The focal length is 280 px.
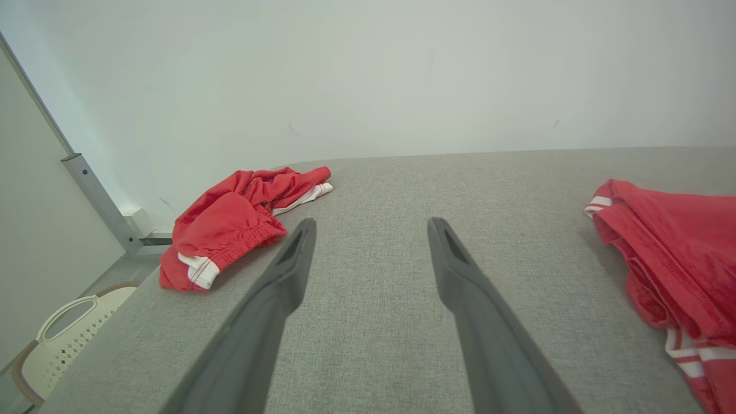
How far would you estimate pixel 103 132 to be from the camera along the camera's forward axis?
0.707m

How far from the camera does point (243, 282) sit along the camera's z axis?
265 mm

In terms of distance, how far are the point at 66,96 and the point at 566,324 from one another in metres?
1.114

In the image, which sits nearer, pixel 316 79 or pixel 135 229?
pixel 316 79

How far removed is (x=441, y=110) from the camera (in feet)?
1.935

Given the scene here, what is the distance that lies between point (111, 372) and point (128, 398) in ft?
0.127

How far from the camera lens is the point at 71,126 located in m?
0.706

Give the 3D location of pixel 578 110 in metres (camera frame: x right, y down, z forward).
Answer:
(0.435, -0.229, 0.557)

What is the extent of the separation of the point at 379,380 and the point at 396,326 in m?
0.040

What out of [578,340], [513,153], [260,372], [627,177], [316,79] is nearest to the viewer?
[260,372]

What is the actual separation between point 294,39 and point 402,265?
539mm

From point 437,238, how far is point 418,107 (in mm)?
560

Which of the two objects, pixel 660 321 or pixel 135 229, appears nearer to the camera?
pixel 660 321

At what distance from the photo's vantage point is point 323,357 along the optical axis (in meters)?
0.199

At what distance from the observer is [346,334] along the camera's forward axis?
0.210 metres

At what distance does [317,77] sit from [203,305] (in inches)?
20.10

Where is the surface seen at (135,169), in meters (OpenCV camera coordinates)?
(-0.664, -0.145, 0.757)

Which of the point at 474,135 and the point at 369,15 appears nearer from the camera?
the point at 369,15

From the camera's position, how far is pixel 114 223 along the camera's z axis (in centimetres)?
74.6

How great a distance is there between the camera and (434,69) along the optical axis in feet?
1.811

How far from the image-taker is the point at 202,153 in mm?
707

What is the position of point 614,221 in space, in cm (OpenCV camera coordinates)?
(20.6, 0.1, 22.5)

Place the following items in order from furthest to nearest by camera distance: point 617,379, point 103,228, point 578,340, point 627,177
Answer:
point 103,228, point 627,177, point 578,340, point 617,379
